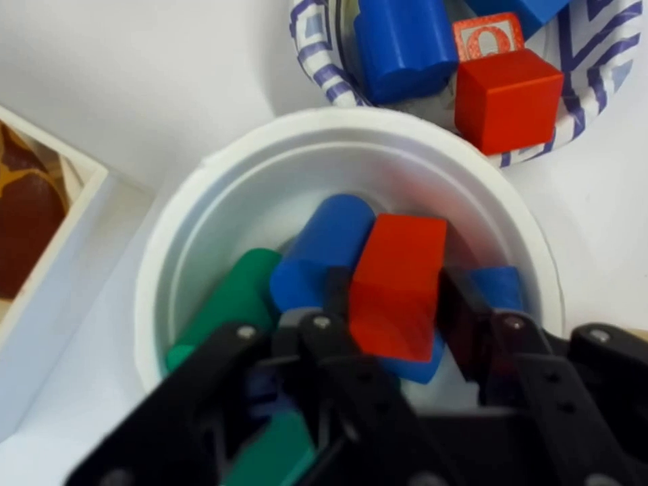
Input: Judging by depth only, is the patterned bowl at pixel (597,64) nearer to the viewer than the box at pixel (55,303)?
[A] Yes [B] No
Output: B
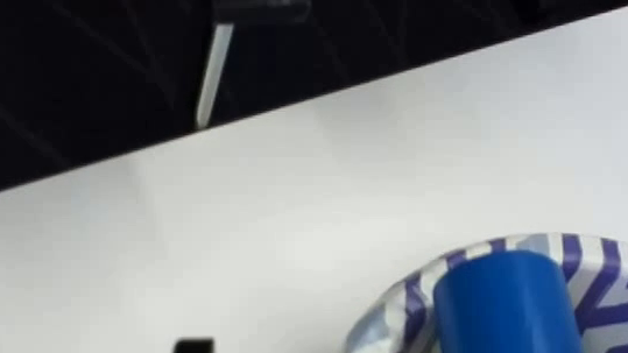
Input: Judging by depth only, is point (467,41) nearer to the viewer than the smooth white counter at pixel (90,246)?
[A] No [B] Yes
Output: A
